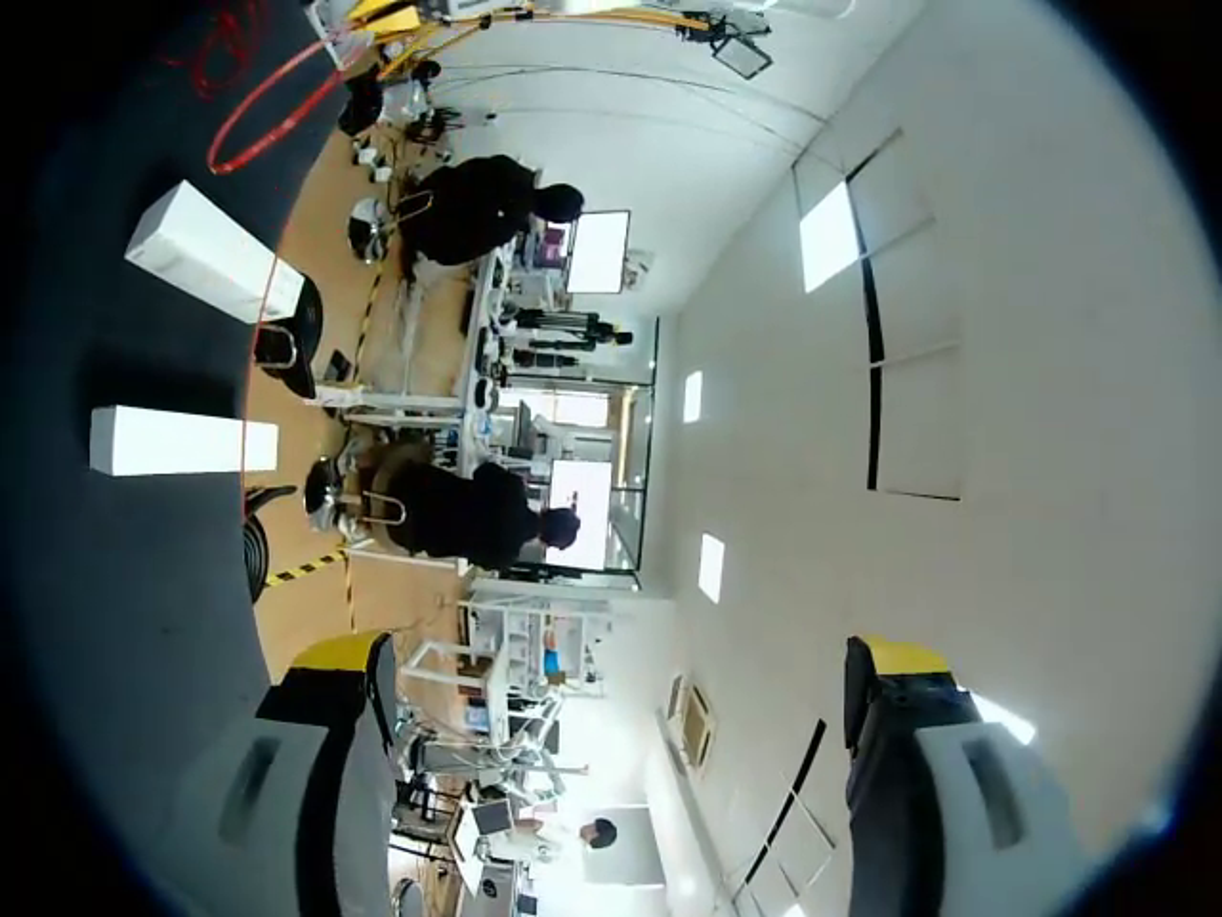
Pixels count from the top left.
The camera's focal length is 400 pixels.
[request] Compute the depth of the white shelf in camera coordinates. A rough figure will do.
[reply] 4318 millimeters or so.
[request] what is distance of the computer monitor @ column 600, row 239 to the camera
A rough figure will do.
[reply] 2252 millimeters from the camera.
